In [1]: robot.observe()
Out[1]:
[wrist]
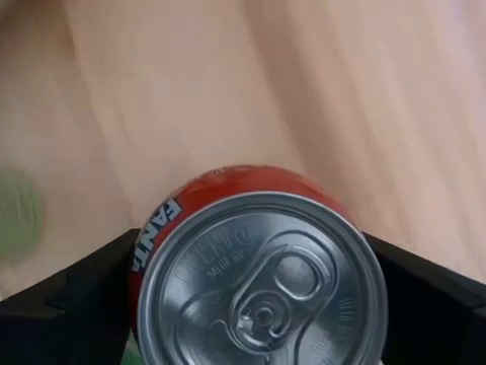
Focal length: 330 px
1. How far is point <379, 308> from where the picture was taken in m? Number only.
0.075
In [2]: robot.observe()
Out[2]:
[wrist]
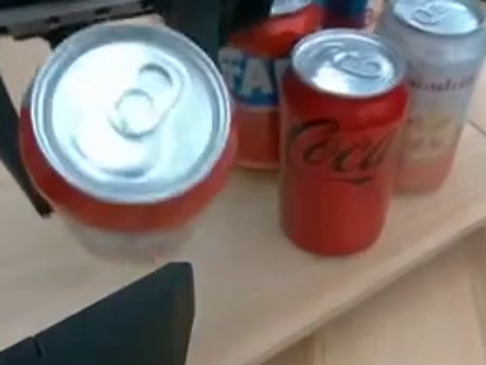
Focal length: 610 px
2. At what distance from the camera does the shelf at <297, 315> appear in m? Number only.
0.337
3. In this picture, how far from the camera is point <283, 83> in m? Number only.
0.297
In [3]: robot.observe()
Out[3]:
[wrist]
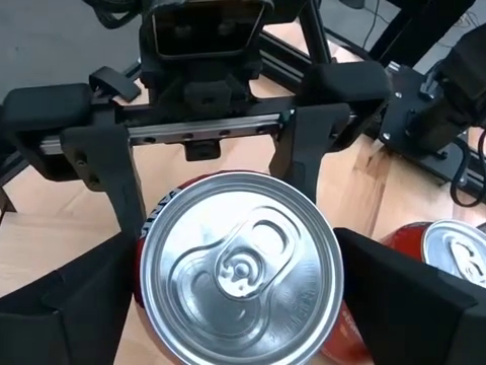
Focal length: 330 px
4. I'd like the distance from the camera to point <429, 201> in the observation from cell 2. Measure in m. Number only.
0.393
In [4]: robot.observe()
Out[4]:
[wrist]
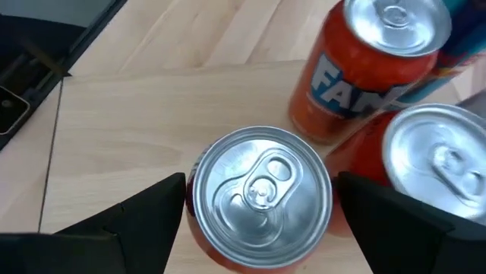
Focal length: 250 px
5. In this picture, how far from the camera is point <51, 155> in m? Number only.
0.225
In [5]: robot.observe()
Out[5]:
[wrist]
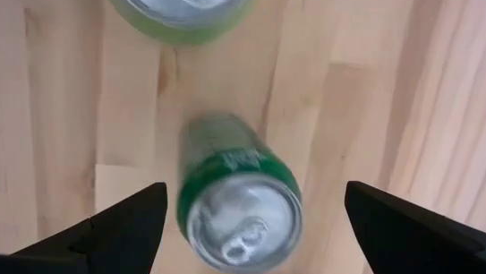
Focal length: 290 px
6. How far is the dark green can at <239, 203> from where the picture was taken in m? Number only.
0.124
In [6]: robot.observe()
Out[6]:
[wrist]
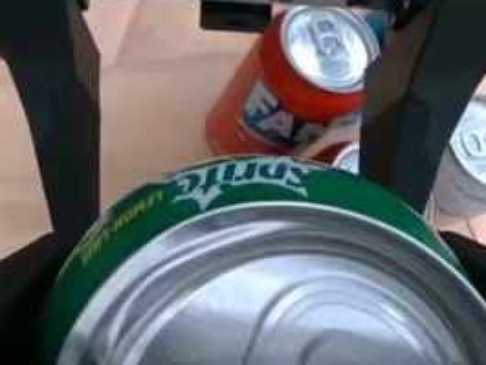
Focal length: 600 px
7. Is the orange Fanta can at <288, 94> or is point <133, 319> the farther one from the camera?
orange Fanta can at <288, 94>
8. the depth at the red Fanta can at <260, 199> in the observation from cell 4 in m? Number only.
0.095
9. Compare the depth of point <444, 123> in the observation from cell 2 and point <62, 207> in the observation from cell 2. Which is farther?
point <444, 123> in the observation from cell 2
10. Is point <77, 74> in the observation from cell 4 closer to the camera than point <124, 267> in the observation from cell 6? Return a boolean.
false
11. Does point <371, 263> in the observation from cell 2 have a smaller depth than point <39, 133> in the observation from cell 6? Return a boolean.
false
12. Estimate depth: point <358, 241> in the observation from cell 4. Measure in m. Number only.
0.092
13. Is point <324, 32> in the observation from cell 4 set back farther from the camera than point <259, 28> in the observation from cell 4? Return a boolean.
false
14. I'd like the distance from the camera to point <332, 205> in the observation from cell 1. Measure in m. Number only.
0.077
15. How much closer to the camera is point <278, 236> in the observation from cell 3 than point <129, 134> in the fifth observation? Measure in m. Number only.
0.133
